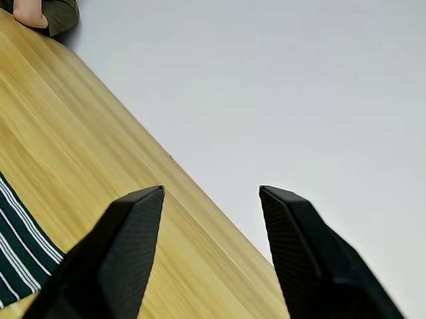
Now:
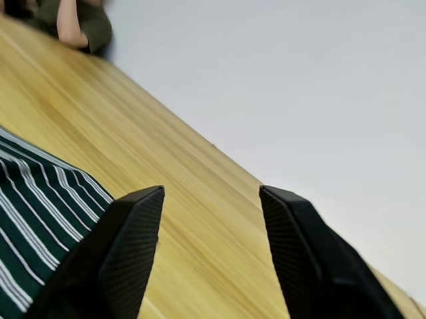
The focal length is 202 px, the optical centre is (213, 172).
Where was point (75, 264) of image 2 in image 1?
on the gripper
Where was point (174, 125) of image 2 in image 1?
[130, 131]
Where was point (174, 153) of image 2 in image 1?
[123, 161]
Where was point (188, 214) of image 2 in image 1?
hidden
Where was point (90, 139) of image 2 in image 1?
[19, 136]
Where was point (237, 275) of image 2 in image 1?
[164, 307]
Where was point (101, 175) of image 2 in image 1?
[21, 182]
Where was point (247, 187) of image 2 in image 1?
[197, 205]
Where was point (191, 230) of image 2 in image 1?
hidden
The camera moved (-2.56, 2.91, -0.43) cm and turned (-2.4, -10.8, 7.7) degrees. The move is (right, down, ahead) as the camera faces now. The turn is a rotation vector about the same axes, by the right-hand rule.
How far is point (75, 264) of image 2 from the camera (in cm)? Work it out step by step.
Match in image 1: it moves with the camera, so can't triangulate
Depth ≈ 5.4 cm
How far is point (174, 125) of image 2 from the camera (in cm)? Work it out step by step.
Match in image 1: (130, 131)
Lens distortion: small
With the camera's turn undone = (130, 131) rotated by (2.4, 10.8, -7.7) degrees = (166, 133)
Shift in x = 166 - 174 = -8 px, too small to triangulate
Depth ≈ 75.5 cm
